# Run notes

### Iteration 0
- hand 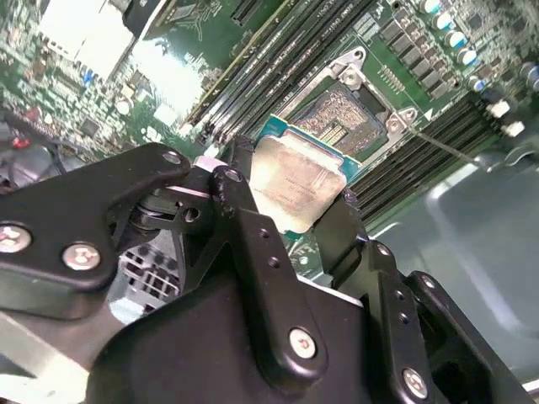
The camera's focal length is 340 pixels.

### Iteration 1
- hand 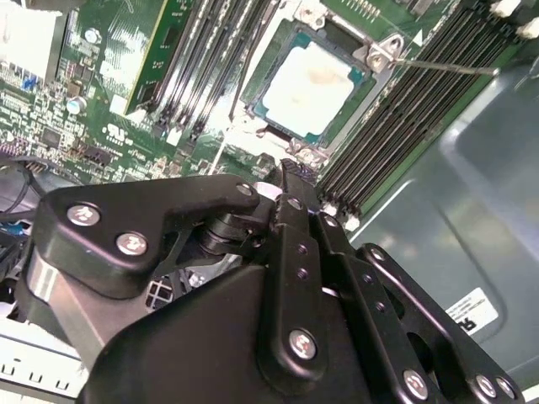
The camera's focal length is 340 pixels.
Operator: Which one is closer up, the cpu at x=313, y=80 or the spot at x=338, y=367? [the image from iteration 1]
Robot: The spot at x=338, y=367.
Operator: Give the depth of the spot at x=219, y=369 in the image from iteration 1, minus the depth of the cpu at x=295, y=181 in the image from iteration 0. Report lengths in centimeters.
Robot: -8.5 cm.
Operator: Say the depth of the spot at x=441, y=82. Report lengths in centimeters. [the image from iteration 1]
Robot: ~19.6 cm.
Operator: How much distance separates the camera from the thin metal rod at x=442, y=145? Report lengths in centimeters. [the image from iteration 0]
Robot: ~23.8 cm.
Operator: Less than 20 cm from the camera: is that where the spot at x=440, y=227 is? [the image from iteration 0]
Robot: No.
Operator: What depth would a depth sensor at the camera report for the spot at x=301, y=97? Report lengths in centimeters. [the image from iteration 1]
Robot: ~19.6 cm.
